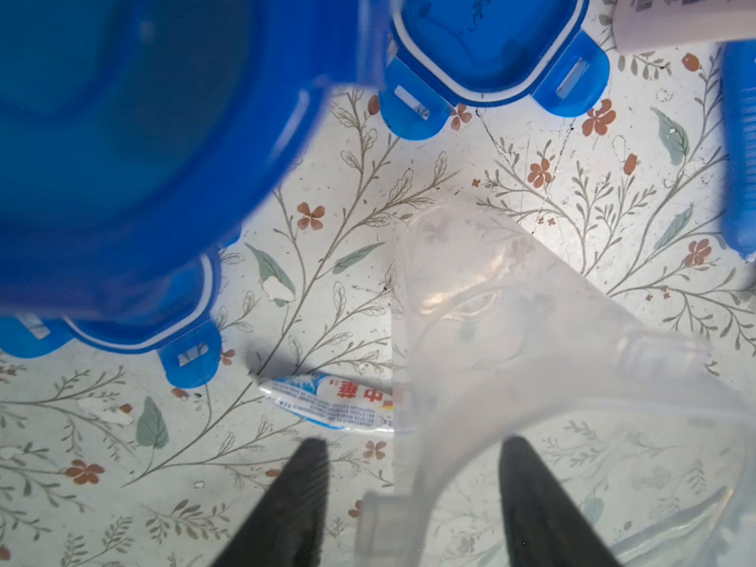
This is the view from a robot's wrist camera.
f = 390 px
In the left-right direction, how far is the lid at x=487, y=22 from the fingers? right 2.6 cm
how much further forward from fingertips to the lid at x=487, y=22 11.9 cm
Exercise: find the lateral displacement from the fingertips to the toothpaste tube at x=340, y=404. left 4.6 cm
How far forward along the gripper's axis does the toothpaste tube at x=340, y=404 sit relative to the gripper's fingertips? 9.2 cm
